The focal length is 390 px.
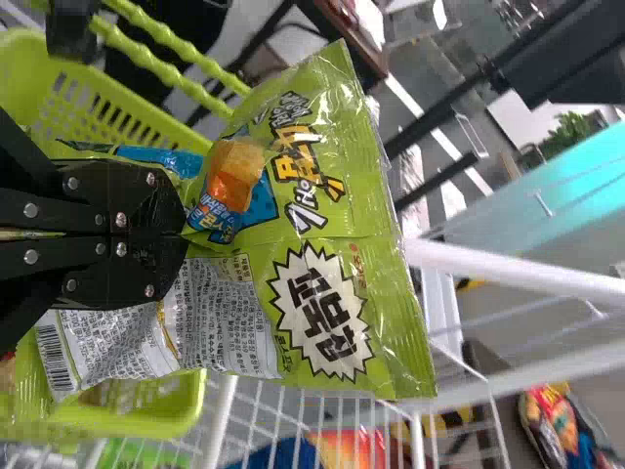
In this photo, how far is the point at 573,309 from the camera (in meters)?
1.447

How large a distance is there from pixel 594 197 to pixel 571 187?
13.2 cm

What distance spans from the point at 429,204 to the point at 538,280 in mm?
3468

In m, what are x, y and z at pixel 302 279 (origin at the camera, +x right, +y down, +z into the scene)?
(-0.006, 0.019, 0.152)

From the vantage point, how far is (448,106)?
5.530 ft

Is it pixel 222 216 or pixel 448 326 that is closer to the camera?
pixel 222 216

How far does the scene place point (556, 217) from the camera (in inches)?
70.23

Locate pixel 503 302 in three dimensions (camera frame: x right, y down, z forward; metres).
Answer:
(0.845, 0.319, 1.734)

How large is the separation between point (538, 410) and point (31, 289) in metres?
1.242

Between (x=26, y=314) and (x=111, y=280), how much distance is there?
0.088ft

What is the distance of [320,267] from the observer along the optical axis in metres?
0.151

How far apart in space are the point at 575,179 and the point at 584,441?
1.199 meters

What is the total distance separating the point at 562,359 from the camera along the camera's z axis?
363mm

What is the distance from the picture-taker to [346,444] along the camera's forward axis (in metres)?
0.382

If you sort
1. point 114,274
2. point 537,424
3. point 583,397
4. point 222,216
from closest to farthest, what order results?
1. point 114,274
2. point 222,216
3. point 537,424
4. point 583,397

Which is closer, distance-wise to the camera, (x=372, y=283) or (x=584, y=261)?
(x=372, y=283)

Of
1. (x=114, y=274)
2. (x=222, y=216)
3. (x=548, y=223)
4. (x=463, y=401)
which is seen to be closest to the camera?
(x=114, y=274)

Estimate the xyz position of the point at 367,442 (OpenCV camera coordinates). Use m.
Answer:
(0.052, 0.217, 0.394)

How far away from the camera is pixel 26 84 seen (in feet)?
1.201

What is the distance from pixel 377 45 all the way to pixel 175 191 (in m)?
1.123

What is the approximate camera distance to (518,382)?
0.381 meters

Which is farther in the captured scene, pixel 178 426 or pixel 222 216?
pixel 178 426

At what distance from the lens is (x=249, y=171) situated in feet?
0.534
